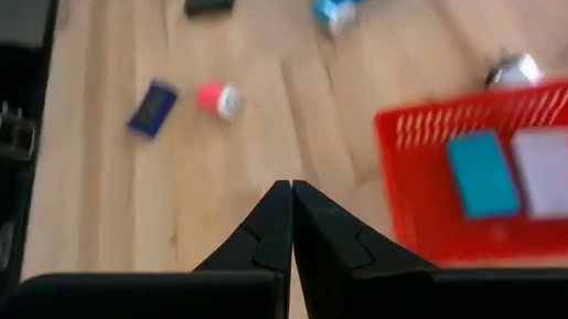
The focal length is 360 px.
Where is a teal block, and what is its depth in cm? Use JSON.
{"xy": [482, 173], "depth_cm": 26.3}
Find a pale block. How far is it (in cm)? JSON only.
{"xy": [550, 170], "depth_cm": 24.8}
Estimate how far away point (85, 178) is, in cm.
40.5
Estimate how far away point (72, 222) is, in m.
0.388
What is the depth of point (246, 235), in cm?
7.1
